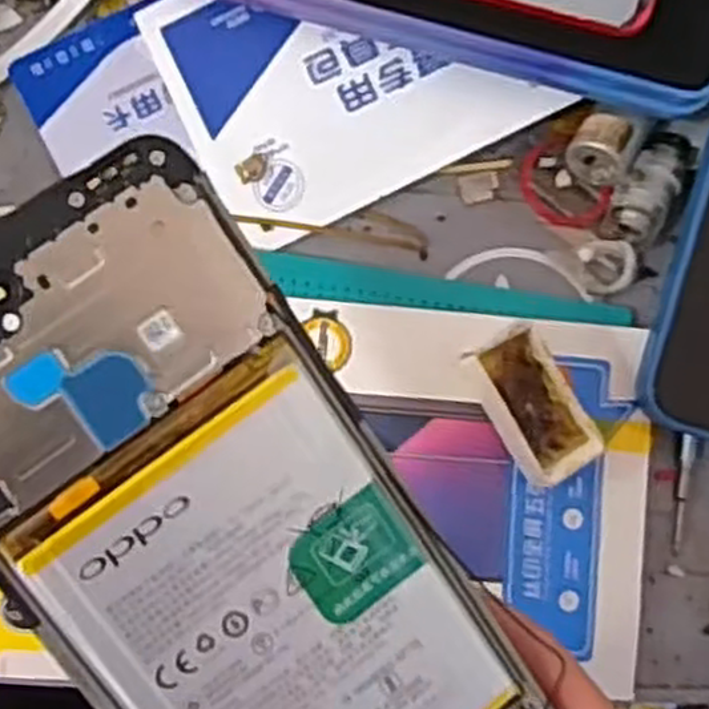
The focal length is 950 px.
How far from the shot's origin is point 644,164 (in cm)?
31.8

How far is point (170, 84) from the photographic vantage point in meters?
0.298

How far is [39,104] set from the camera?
0.287 meters

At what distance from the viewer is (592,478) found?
1.021ft

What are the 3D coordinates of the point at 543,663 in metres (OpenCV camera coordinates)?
(0.039, 0.064, 0.195)

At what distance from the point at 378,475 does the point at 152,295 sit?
2.15 inches

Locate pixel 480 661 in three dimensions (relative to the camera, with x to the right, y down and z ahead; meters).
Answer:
(0.025, 0.062, 0.189)

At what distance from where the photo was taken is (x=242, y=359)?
17.3 cm

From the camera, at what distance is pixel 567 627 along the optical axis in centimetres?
30.2

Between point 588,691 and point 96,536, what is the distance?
110mm

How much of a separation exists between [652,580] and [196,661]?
19.7 cm

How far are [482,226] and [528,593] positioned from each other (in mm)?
118

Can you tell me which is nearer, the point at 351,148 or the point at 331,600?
the point at 331,600

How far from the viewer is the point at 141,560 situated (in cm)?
16.5

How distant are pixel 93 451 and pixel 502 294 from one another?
0.603ft

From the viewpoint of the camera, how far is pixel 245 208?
0.986 feet

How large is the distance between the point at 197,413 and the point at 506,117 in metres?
0.178

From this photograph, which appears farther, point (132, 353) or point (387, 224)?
point (387, 224)

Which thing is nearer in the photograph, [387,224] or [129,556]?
[129,556]

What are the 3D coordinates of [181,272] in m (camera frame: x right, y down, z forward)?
(-0.031, -0.014, 0.169)

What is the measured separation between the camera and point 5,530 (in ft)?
0.518
